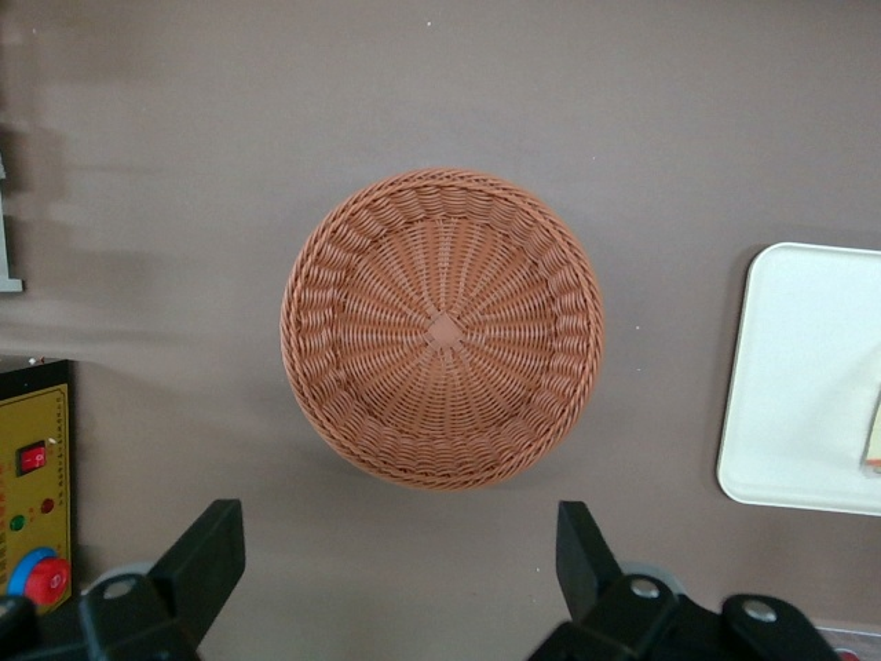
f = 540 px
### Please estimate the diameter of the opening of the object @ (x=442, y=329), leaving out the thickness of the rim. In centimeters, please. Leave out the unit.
27.3

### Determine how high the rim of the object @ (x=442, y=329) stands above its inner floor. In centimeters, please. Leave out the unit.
4.5

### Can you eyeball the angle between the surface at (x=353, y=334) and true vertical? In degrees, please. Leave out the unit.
87

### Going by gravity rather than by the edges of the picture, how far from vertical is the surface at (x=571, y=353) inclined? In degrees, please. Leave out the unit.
32

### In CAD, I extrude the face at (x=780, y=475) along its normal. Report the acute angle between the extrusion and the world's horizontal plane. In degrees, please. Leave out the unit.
90

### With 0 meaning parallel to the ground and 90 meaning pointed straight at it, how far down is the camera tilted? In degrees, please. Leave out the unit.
84

